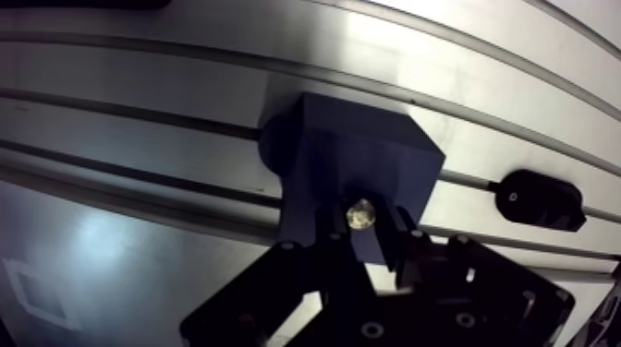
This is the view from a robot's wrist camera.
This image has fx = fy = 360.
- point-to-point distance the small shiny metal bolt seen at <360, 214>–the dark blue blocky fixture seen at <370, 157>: 0.029 meters
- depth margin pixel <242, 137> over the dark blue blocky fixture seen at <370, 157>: 0.072 meters
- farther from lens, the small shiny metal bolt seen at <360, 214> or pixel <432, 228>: pixel <432, 228>
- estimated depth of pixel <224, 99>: 0.229 meters
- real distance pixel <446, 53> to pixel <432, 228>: 0.140 meters
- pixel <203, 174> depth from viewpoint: 0.254 meters
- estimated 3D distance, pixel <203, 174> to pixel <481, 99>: 0.209 meters
